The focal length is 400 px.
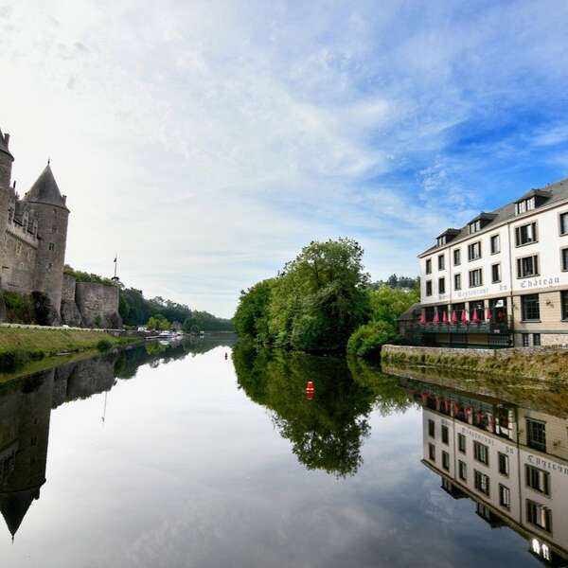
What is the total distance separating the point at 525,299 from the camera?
87.7 ft

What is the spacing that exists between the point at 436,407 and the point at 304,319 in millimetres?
28013

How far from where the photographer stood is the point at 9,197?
39.4 m

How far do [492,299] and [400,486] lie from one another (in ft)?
85.6

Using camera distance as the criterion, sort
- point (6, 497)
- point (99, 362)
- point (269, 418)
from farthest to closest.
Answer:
1. point (99, 362)
2. point (269, 418)
3. point (6, 497)

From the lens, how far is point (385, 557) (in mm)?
5082

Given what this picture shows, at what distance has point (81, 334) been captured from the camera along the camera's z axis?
4828cm

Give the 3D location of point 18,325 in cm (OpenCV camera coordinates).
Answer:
(-2214, 343, 3375)

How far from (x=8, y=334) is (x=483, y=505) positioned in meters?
32.4

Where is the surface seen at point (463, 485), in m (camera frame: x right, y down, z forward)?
(3.43, 3.85, 7.75)

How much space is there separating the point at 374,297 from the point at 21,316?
40.5m

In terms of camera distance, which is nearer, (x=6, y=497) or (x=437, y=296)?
(x=6, y=497)

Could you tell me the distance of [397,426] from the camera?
12305 mm

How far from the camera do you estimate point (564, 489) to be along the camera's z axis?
7.04 meters

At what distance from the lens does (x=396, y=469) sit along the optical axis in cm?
863

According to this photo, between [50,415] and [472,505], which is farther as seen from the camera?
[50,415]

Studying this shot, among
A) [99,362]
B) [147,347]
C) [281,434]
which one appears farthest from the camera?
[147,347]

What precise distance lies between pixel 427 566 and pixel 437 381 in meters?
18.7

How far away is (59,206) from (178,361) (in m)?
28.9

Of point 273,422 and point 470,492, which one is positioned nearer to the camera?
point 470,492

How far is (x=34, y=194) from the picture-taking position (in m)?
51.9

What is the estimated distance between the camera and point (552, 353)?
2097cm

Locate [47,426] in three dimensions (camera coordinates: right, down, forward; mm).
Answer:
(-6842, 4127, 11727)
